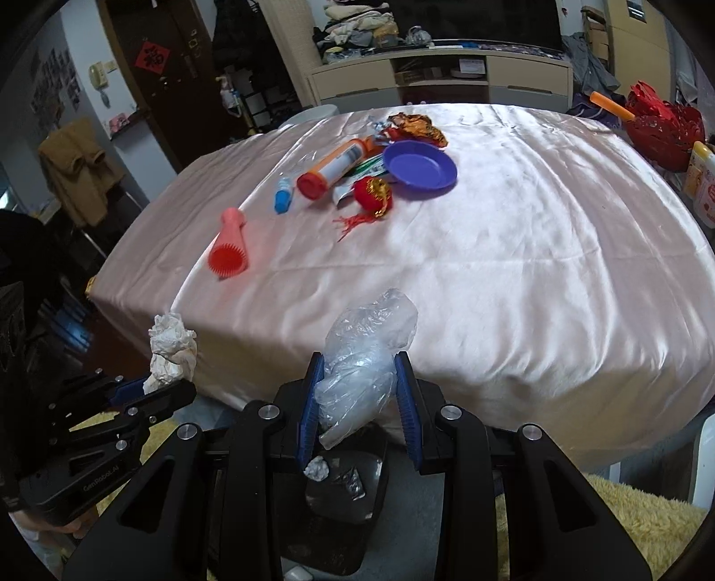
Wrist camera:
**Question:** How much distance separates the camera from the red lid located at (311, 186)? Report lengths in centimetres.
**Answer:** 25.1

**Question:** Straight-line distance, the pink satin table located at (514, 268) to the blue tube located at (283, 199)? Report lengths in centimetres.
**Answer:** 24.2

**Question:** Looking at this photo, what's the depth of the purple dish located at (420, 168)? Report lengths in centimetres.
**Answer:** 25.7

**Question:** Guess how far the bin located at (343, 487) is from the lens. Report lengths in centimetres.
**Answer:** 40.6

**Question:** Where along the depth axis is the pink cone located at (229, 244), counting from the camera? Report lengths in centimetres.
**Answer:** 22.8

